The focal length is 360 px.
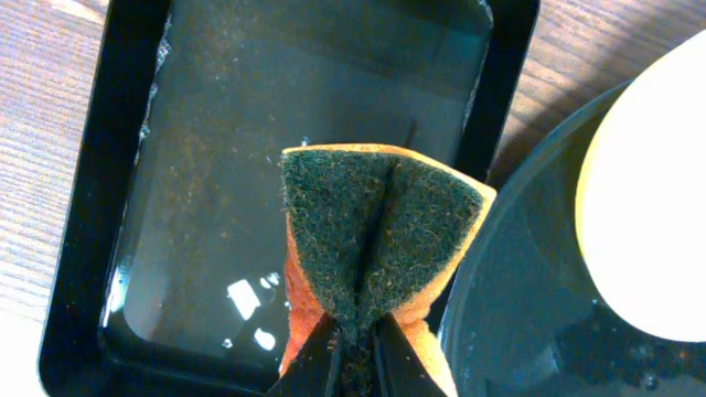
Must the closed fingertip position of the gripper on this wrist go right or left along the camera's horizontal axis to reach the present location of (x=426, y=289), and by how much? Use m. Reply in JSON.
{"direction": "right", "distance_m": 0.018}

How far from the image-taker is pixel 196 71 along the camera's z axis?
0.636 ft

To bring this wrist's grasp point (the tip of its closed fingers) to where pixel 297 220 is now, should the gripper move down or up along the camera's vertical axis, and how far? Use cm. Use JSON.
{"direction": "up", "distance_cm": 2.9}

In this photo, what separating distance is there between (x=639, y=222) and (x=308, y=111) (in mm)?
201

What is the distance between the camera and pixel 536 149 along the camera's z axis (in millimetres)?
195

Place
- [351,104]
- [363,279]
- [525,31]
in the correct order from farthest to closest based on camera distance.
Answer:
[351,104], [525,31], [363,279]

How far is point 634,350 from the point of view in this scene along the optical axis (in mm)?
232

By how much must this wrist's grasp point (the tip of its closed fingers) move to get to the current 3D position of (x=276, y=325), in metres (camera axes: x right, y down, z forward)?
(-0.047, 0.042, 0.119)

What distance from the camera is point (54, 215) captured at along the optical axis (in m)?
0.201

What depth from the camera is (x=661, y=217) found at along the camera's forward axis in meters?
0.206

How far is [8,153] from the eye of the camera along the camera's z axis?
19.6 centimetres

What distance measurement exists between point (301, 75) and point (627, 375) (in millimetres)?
281

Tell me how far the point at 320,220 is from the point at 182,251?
0.504 ft

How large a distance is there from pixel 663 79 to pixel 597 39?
0.044 m

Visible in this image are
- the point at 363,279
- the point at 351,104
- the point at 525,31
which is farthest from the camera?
the point at 351,104

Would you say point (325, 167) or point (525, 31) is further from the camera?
point (525, 31)

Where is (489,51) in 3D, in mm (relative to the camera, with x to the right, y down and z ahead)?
(75, -84, 202)

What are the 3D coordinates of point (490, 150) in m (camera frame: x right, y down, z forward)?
(0.067, -0.024, 0.179)

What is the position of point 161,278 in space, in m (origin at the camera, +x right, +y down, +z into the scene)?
(-0.112, 0.046, 0.206)

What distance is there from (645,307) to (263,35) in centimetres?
27.8

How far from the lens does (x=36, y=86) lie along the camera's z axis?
193mm

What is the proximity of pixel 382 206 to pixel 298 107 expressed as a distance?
0.428ft

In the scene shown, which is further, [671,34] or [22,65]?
[671,34]

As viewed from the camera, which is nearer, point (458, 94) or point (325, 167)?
point (325, 167)

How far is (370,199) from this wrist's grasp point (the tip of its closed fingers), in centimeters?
3.5

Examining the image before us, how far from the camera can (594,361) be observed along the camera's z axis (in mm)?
231

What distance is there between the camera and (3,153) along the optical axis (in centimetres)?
19.6
